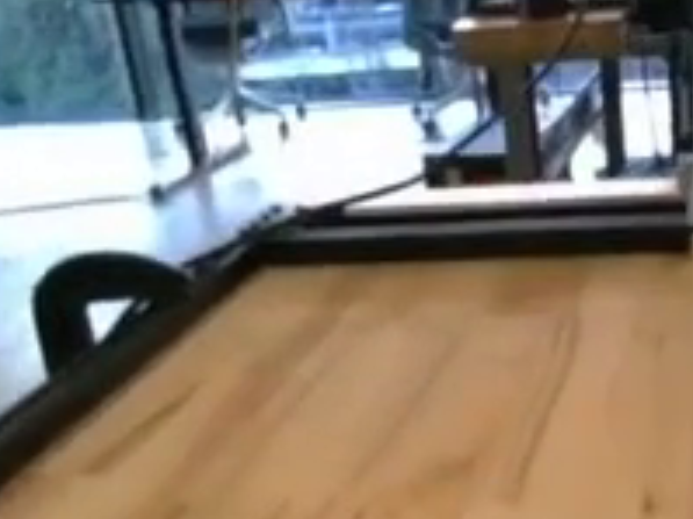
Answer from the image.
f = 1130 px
Question: The spot at pixel [200, 81] from the spot at pixel [47, 200], distance?
A. 0.81 m
B. 0.20 m
C. 0.10 m
D. 0.40 m
Answer: A

Question: Quick one: depth of the spot at pixel [1, 471]?
A. 0.27 m
B. 0.55 m
Answer: B

Question: If I'm looking through this camera, how far away is the spot at pixel [158, 102]?
A. 2.93 m
B. 5.13 m
Answer: B

Question: What is the distance between the camera and the spot at pixel [235, 134]?
A. 0.50 m
B. 2.37 m
C. 5.13 m
D. 1.09 m
Answer: C

Question: Is the distance from the camera to the spot at pixel [360, 12] smaller than the distance from the camera to the spot at pixel [325, 499]?
A. No
B. Yes
Answer: A

Question: Please report the distance between the lens and the spot at pixel [200, 81].
A. 8.65 m
B. 5.09 m
Answer: B

Question: If I'm looking through this camera, how far away is the spot at pixel [47, 200]?
A. 7.96 m
B. 3.05 m
C. 1.89 m
D. 4.92 m
Answer: D

